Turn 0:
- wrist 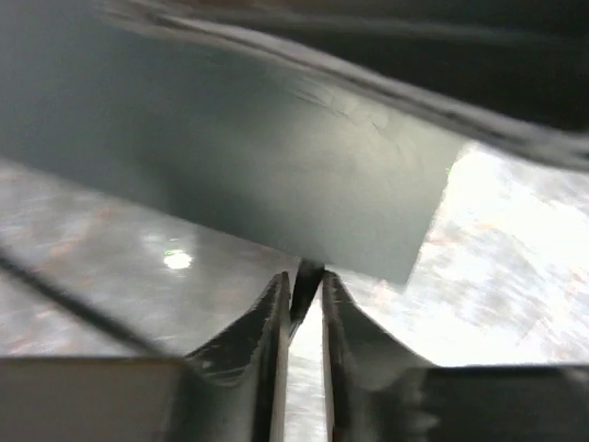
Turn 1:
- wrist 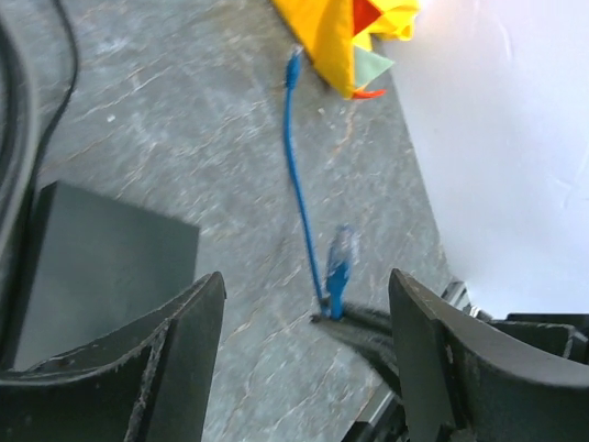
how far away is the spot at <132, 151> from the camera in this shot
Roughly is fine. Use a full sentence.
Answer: From where the picture was taken, the spot at <132, 151> is about 31 cm away.
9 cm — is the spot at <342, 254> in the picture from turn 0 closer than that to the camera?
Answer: No
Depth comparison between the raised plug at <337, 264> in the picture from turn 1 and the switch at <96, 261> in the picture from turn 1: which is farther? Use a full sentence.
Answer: Out of the raised plug at <337, 264> in the picture from turn 1 and the switch at <96, 261> in the picture from turn 1, the one further from the camera is the switch.
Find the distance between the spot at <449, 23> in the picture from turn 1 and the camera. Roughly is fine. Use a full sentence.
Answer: By my estimate, the spot at <449, 23> in the picture from turn 1 is 65 cm from the camera.
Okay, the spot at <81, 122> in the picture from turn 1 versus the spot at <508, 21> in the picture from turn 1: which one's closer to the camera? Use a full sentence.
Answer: Between the spot at <81, 122> in the picture from turn 1 and the spot at <508, 21> in the picture from turn 1, the one closer to the camera is the spot at <81, 122> in the picture from turn 1.
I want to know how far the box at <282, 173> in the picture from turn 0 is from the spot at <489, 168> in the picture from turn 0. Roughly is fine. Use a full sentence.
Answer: Between the box at <282, 173> in the picture from turn 0 and the spot at <489, 168> in the picture from turn 0, the distance is 8 cm.
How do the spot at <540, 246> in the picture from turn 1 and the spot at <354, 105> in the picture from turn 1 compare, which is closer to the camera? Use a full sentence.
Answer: In the comparison between the spot at <540, 246> in the picture from turn 1 and the spot at <354, 105> in the picture from turn 1, the closer to the camera is the spot at <354, 105> in the picture from turn 1.
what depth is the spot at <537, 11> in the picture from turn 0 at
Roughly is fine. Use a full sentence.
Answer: The camera's distance to the spot at <537, 11> in the picture from turn 0 comes out to 4 cm.
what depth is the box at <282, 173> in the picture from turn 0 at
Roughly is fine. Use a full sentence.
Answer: Relative to the camera, the box at <282, 173> in the picture from turn 0 sits at a depth of 15 cm.
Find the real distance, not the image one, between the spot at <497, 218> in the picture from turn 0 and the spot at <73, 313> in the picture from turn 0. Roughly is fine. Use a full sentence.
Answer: The distance separating the spot at <497, 218> in the picture from turn 0 and the spot at <73, 313> in the picture from turn 0 is roughly 16 cm.
